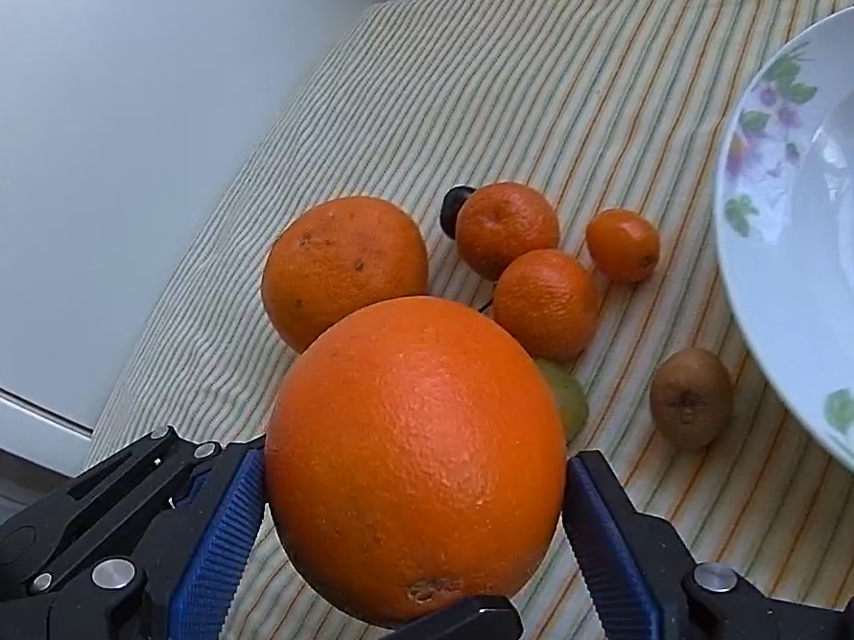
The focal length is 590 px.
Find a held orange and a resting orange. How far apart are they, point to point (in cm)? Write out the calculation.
Held orange: pixel (413, 452), depth ≈ 9.3 cm
Resting orange: pixel (341, 270), depth ≈ 22.8 cm
Offset across the image ≈ 4.6 cm
Depth offset = 22.8 - 9.3 = 13.5 cm
Distance = sqrt(offset across the image^2 + depth offset^2) = sqrt(4.6^2 + 13.5^2) = 14.3 cm
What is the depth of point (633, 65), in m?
0.240
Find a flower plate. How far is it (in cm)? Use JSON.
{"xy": [769, 298], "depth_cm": 13.6}
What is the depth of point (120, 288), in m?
0.413
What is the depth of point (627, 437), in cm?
17.2
